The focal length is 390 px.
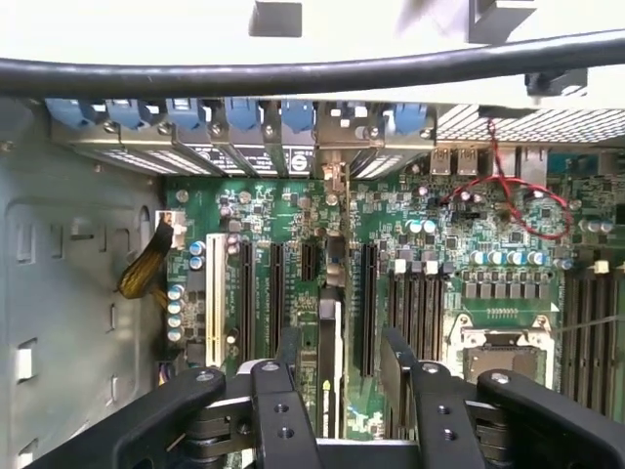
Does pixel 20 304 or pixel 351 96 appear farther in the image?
pixel 20 304

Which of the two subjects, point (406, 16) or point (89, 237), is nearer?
point (89, 237)

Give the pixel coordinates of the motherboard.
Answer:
[468, 244]

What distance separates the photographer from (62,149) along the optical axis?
0.154 metres

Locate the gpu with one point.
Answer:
[330,371]

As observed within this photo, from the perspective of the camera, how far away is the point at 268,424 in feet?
0.264

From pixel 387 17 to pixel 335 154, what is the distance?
0.551 feet

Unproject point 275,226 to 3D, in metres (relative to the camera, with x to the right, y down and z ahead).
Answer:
(-0.024, -0.009, 0.260)

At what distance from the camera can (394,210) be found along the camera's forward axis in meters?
0.262

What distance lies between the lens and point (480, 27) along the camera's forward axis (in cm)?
26.2

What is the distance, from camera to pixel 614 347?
0.270 metres

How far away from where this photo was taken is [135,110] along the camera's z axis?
13.3 centimetres

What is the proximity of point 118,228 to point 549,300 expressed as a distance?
28.2cm

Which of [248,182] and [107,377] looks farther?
[248,182]

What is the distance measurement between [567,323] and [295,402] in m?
0.252

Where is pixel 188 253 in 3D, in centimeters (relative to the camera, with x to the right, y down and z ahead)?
(-8.3, 1.0, 25.8)

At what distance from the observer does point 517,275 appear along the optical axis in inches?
10.44

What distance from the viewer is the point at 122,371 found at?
0.707ft

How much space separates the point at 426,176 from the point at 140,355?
218mm
